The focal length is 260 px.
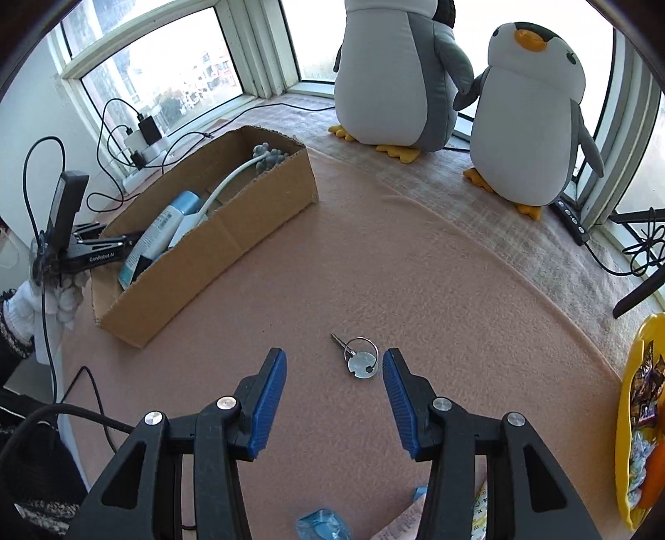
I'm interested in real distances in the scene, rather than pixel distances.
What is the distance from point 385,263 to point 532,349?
0.474ft

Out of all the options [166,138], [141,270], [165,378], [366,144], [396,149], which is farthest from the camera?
[166,138]

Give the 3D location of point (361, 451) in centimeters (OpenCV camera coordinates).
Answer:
(1.8, 10.7, 14.4)

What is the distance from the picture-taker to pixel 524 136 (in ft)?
0.520

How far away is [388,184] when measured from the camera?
26.5 centimetres

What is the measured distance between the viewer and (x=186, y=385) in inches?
7.18

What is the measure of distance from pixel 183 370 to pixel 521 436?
23.5 cm

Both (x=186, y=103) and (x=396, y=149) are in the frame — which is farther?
(x=186, y=103)

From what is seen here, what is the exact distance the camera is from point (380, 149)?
0.981 feet

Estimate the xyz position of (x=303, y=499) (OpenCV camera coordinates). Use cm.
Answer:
(-2.1, 14.3, 13.0)

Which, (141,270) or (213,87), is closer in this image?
(141,270)

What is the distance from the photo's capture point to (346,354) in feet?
0.588

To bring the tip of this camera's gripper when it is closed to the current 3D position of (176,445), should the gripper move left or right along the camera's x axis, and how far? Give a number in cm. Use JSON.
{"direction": "left", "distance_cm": 5.2}

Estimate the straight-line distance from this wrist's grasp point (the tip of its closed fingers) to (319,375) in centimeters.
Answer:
5.3

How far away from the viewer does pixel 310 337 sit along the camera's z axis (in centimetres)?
19.0

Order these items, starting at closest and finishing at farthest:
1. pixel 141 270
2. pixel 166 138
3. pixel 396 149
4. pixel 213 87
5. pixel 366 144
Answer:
pixel 141 270
pixel 396 149
pixel 366 144
pixel 166 138
pixel 213 87

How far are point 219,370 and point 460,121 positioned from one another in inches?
17.42

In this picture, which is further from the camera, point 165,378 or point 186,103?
point 186,103

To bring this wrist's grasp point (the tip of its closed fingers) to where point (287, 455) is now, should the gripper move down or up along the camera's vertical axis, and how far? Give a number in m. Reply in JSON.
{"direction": "down", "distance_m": 0.078}

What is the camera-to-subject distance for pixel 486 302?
179mm

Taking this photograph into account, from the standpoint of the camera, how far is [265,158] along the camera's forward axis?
0.795 ft

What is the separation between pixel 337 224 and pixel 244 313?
120 mm

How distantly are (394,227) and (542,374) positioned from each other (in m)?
0.184

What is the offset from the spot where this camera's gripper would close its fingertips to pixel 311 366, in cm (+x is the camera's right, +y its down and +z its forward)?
(-1.7, 1.9, 4.9)

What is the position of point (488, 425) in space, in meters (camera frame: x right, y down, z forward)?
(0.052, 0.046, 0.066)

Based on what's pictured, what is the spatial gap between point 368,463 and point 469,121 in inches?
17.30

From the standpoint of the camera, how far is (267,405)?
82mm
